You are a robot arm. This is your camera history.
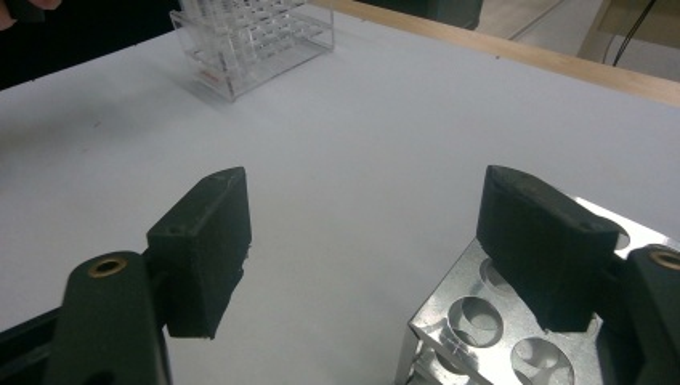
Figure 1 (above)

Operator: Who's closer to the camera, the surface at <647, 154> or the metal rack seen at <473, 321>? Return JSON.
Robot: {"answer": "metal rack seen at <473, 321>"}
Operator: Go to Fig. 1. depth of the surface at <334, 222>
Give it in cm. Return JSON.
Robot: {"answer_cm": 24.9}
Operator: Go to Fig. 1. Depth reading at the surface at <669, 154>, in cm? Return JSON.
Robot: {"answer_cm": 28.4}
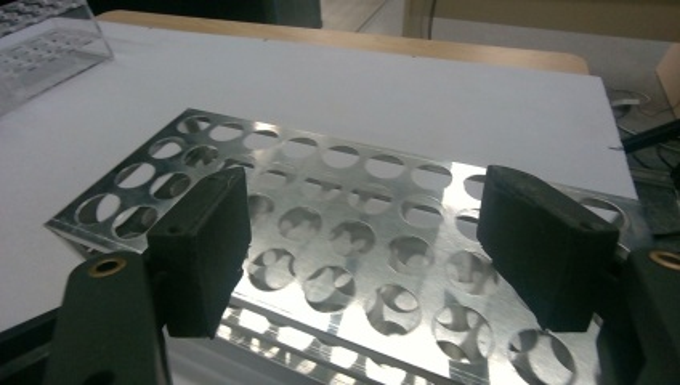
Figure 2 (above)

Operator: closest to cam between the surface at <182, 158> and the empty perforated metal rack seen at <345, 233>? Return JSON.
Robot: {"answer": "empty perforated metal rack seen at <345, 233>"}
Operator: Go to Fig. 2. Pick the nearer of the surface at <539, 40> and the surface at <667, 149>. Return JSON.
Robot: {"answer": "surface at <667, 149>"}
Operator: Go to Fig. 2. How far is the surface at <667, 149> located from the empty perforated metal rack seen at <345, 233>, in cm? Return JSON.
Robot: {"answer_cm": 171.4}
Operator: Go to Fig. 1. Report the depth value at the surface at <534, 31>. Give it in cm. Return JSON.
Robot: {"answer_cm": 207.1}
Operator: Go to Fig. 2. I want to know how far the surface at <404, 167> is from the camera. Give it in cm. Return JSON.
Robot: {"answer_cm": 16.9}
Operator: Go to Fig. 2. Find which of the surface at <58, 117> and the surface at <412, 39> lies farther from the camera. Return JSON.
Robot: {"answer": "surface at <412, 39>"}
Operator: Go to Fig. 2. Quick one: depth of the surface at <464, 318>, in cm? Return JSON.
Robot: {"answer_cm": 11.6}
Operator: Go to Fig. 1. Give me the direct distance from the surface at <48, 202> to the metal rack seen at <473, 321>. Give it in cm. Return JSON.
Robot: {"answer_cm": 31.6}
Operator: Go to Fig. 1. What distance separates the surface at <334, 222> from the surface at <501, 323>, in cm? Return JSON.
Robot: {"answer_cm": 14.3}
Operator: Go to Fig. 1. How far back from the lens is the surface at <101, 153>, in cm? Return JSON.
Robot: {"answer_cm": 31.2}
